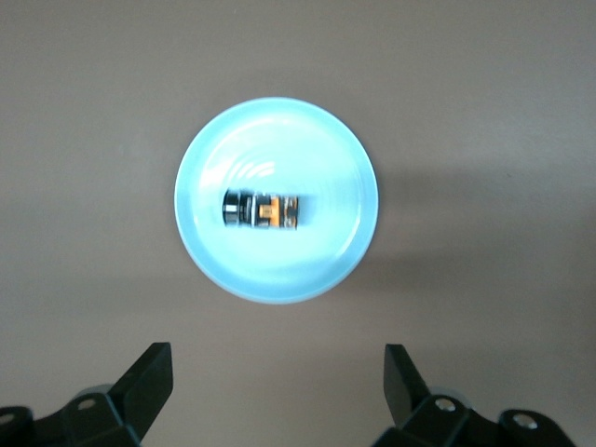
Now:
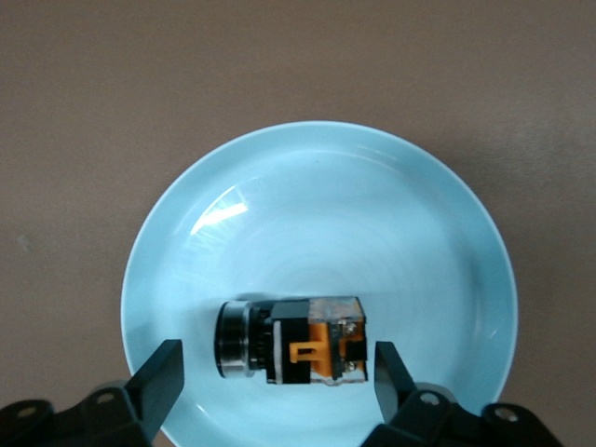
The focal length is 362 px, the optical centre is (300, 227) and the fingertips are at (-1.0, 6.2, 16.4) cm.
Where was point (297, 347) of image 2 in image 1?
[263, 208]
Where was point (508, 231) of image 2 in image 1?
[383, 170]
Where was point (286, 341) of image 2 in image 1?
[258, 205]
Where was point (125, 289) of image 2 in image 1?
[178, 178]
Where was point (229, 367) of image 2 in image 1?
[229, 220]
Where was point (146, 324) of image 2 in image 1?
[187, 196]
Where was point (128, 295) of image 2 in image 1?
[179, 180]
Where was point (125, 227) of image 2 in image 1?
[178, 147]
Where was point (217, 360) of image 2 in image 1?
[223, 215]
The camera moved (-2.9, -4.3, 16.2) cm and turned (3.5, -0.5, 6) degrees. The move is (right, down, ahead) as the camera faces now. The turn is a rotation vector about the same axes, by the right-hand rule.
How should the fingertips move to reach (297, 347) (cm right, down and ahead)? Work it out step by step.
Same point in image 1: (263, 208)
Lens distortion: small
Corrected for the turn = (263, 208) rotated by (-3.5, 0.5, -6) degrees = (266, 234)
Parallax in y = 234 − 347 = -113 px
Pixels from centre = 234 − 227 = 7 px
Depth = (focal length × move down − pixels from centre × move ahead) / parallax = (362 × (-4.3) − 7 × 16.2) / (-113) = (-1556.6 − 113.4) / (-113) = -1670 / (-113) = 14.8 cm
Right of the camera = (x − centre x) × depth / focal length = (297 − 300) × 14.8 / 362 = -0.1 cm
Down from the camera = (y − centre y) × depth / focal length = (347 − 227) × 14.8 / 362 = 4.9 cm
From the fingertips = (right, down, depth) − fingertips = (-0.1, 4.9, 14.8) − (-1.0, 6.2, 16.4) = (0.9, -1.3, -1.6) cm
If I closed now, would that point be between the fingertips? maybe
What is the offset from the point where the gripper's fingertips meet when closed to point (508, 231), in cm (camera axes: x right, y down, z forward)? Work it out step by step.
Same point in image 1: (383, 170)
Lens distortion: small
Corrected for the turn = (383, 170) rotated by (-3.5, 0.5, -6) degrees = (380, 184)
Parallax in x = 380 − 508 = -128 px
Pixels from centre = 380 − 300 = 80 px
Depth = (focal length × move right − pixels from centre × move ahead) / parallax = (362 × (-2.9) − 80 × 16.2) / (-128) = (-1049.8 − 1296) / (-128) = -2345.8 / (-128) = 18.3 cm
Right of the camera = (x − centre x) × depth / focal length = (508 − 300) × 18.3 / 362 = 10.5 cm
Down from the camera = (y − centre y) × depth / focal length = (231 − 227) × 18.3 / 362 = 0.2 cm
From the fingertips = (right, down, depth) − fingertips = (10.5, 0.2, 18.3) − (-1.0, 6.2, 16.4) = (11.5, -6.0, 1.9) cm
If I closed now, would that point be between the fingertips? no
